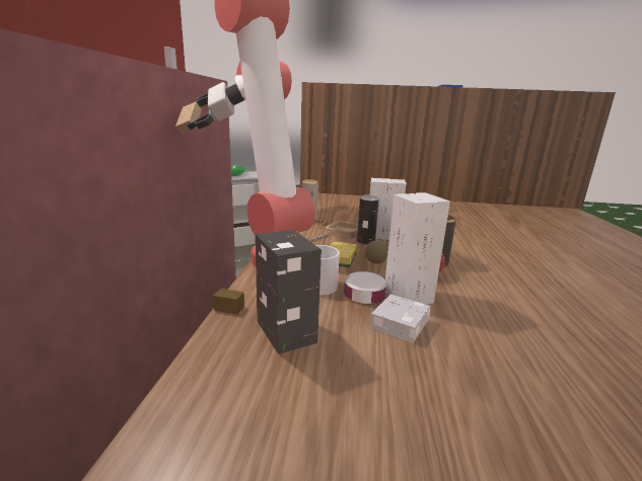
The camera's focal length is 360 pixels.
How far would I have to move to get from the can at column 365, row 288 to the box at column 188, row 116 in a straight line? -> 748 millimeters
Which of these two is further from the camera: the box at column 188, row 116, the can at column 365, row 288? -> the box
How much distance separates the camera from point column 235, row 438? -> 410 millimeters
